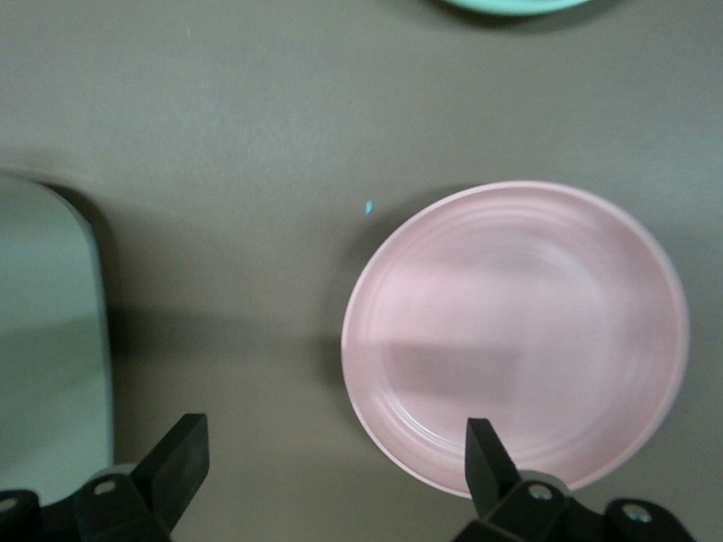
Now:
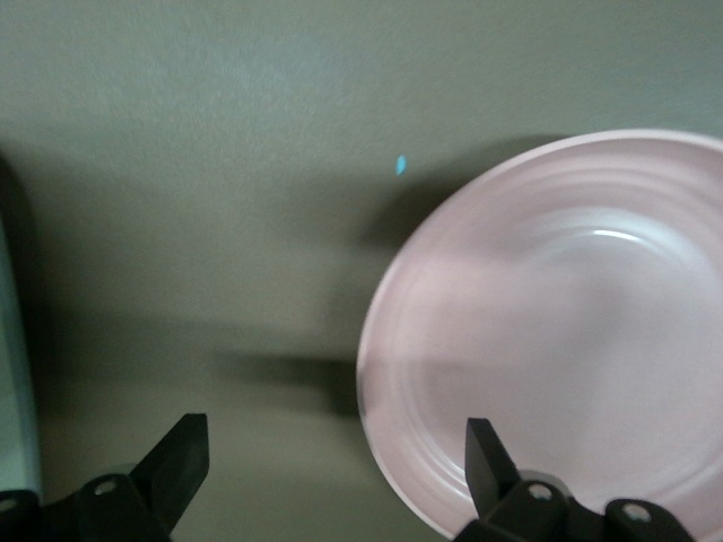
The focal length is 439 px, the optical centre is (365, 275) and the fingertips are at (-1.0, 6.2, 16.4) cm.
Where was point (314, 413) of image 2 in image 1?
[313, 384]
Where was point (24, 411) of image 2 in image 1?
[107, 385]
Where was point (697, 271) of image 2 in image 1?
[581, 275]
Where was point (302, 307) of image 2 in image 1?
[303, 308]
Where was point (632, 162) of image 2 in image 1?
[523, 201]
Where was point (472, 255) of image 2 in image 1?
[420, 267]
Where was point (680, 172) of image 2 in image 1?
[559, 209]
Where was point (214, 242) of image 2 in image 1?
[241, 263]
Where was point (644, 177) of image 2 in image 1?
[534, 212]
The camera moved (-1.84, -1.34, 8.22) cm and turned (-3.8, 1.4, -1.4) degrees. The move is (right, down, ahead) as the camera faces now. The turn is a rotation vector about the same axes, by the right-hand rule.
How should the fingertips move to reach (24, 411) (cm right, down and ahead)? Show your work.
Match in image 1: (107, 385)
Lens distortion: small
Corrected for the turn = (107, 385) rotated by (3.8, -1.4, 1.4) degrees = (94, 349)
Parallax in x = 94 − 24 = 70 px
Pixels from centre = 94 − 365 = -271 px
Depth = (focal length × move right − pixels from centre × move ahead) ÷ parallax = (439 × (-1.84) − (-271) × 8.22) ÷ 70 = (-807.76 − (-2227.62)) ÷ 70 = 1419.86 ÷ 70 = 20.3 cm
Right of the camera ≈ -15.9 cm
Down from the camera ≈ 6.4 cm
Offset = (right, down, depth) − fingertips = (-15.9, 6.4, 20.3) − (-1.0, 6.2, 16.4) = (-14.9, 0.2, 3.9) cm
Between the fingers? no
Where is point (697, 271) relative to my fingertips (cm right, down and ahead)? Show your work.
Match in image 1: (581, 275)
Lens distortion: small
Corrected for the turn = (581, 275) rotated by (3.8, -1.4, 1.4) degrees = (568, 251)
Parallax in x = 568 − 697 = -129 px
Pixels from centre = 568 − 365 = 203 px
Depth = (focal length × move right − pixels from centre × move ahead) ÷ parallax = (439 × (-1.84) − 203 × 8.22) ÷ (-129) = (-807.76 − 1668.66) ÷ (-129) = -2476.42 ÷ (-129) = 19.2 cm
Right of the camera ≈ 14.7 cm
Down from the camera ≈ -0.2 cm
Offset = (right, down, depth) − fingertips = (14.7, -0.2, 19.2) − (-1.0, 6.2, 16.4) = (15.7, -6.4, 2.8) cm
Between the fingers? no
